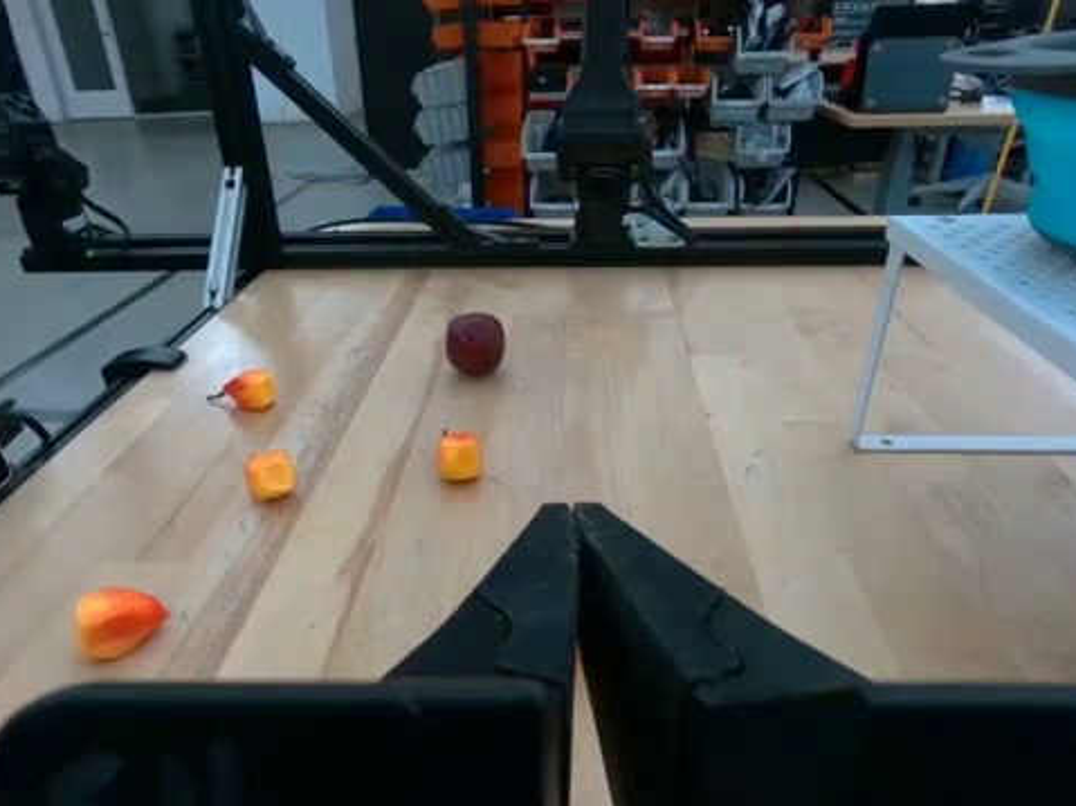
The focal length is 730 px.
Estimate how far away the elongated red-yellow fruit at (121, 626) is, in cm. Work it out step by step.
Physical span: about 2.8 cm
Edges: (121, 589), (121, 654)
Apparent span = 654 - 589 = 65 px
Distance from the camera = focal length * physical span / apparent span = 730 * 2.8 / 65 = 31.4 cm
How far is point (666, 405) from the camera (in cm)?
48.9
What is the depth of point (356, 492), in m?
0.41
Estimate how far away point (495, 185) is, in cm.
274.4
